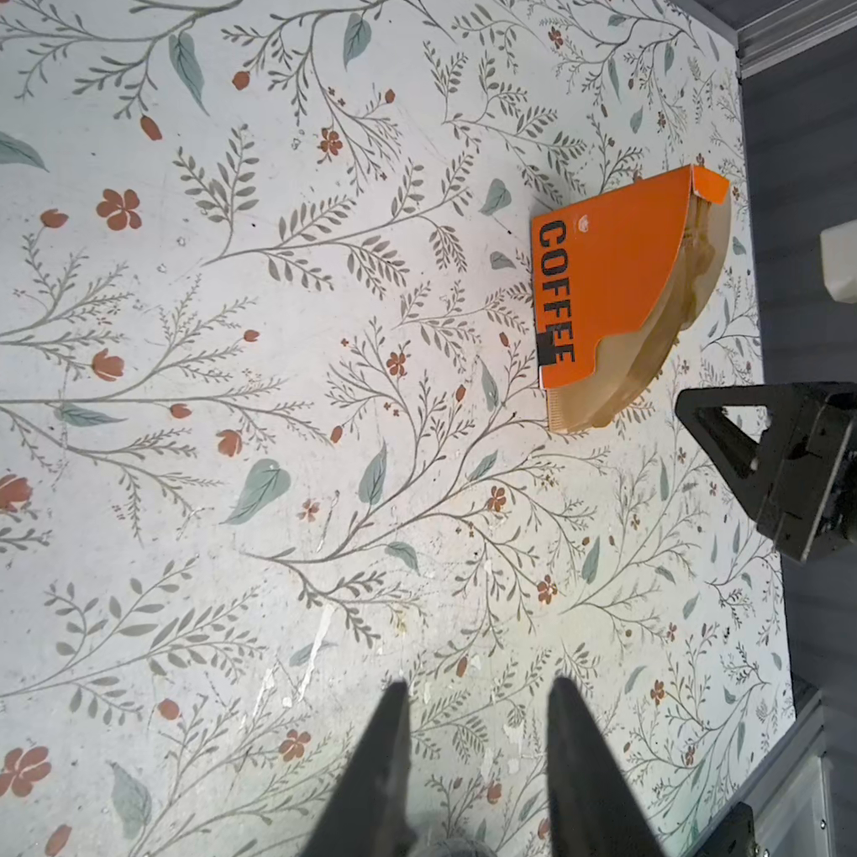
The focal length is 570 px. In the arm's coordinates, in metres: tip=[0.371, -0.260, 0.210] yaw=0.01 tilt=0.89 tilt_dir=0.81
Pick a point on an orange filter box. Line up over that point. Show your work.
Orange filter box: at (625, 250)
Spot straight below the gripper: (173, 568)
Error right in the image ≈ 0.215 m
Error up in the image ≈ 0.157 m
Image right, in the arm's axes = (cos(yaw), sin(yaw)) = (cos(0.01), sin(0.01)) = (1.000, 0.010)
Image up, in the arm's axes = (-sin(yaw), cos(yaw)) = (-0.010, 1.000)
Move = error right × image right + error up × image up = 0.215 × (1.000, 0.010) + 0.157 × (-0.010, 1.000) = (0.213, 0.159) m
Goal = tip + move = (0.371, -0.260) + (0.213, 0.159) = (0.584, -0.101) m
Length of the move = √(0.213² + 0.159²) = 0.266 m
Lined up already (within 0.02 m)? 0.266 ≥ 0.02, so no
